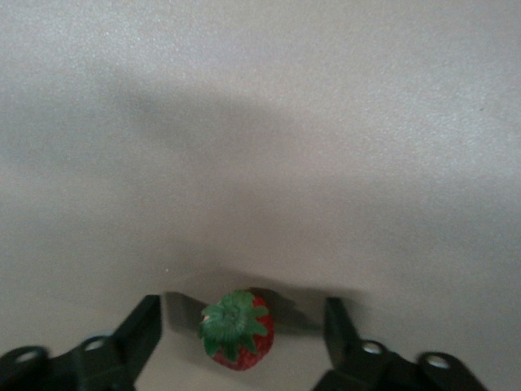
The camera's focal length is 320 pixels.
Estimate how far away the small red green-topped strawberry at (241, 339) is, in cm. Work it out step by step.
True span ≈ 3.0 cm
Endpoints: (222, 297), (253, 365)
Span in the image = √((253 − 222)² + (365 − 297)²) = 75 px
Depth = focal length × true span ÷ span in the image = 320 × 3.0 ÷ 75 = 12.8 cm
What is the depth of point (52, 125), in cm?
13.8
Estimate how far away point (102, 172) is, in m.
0.141
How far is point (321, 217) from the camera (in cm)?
13.8
